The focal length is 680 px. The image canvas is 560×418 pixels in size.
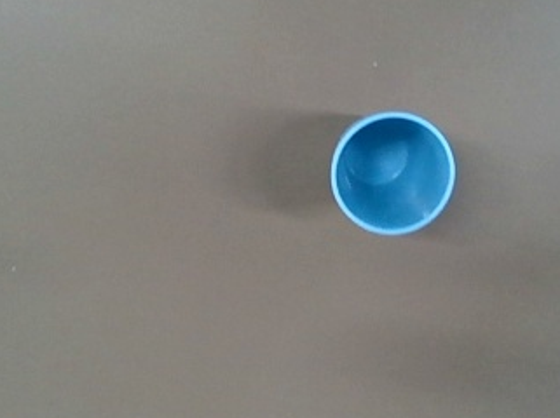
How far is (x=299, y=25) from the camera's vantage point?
512 mm

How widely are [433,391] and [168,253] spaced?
0.828 feet

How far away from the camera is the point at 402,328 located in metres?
0.559

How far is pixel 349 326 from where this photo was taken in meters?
0.561

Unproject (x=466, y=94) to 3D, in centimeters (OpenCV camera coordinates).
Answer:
(14.4, -8.8, 51.7)

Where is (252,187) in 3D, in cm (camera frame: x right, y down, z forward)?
(-2.2, -1.7, 53.9)

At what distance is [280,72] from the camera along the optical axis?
20.45 inches

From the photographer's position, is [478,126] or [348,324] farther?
[348,324]

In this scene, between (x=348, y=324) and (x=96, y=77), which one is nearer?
(x=96, y=77)

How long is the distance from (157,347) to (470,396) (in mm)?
269

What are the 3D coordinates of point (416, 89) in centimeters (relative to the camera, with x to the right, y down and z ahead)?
(10.5, -9.2, 51.8)

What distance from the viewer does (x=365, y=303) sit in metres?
0.556

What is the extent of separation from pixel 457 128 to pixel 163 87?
0.231m

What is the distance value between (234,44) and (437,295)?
10.16 inches

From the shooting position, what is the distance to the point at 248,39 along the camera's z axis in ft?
1.691

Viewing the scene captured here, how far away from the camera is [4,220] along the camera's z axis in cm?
55.4

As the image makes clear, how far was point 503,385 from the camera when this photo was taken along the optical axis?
1.857ft

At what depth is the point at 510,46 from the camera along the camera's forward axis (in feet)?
1.667

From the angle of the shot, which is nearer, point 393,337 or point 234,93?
point 234,93

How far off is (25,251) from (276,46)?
0.264m

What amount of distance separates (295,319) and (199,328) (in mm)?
81
